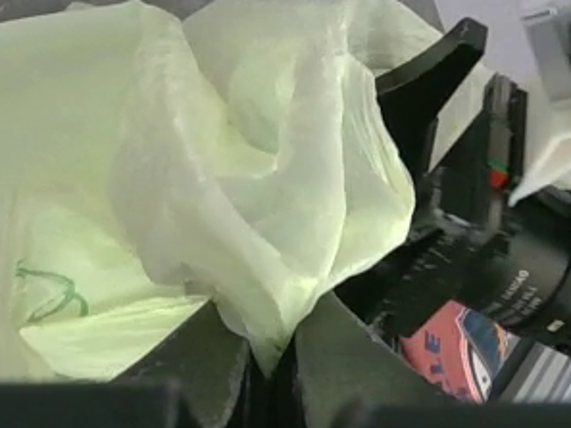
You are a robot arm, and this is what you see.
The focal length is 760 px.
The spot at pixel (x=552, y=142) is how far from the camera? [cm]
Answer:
22.6 cm
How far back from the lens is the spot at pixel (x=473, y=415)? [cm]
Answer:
3.4 cm
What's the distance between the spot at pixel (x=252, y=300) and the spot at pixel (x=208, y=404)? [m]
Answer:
0.034 m
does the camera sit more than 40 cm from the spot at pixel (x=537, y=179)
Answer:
no
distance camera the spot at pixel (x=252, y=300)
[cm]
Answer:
10.6 cm
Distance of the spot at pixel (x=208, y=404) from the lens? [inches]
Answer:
2.9 in
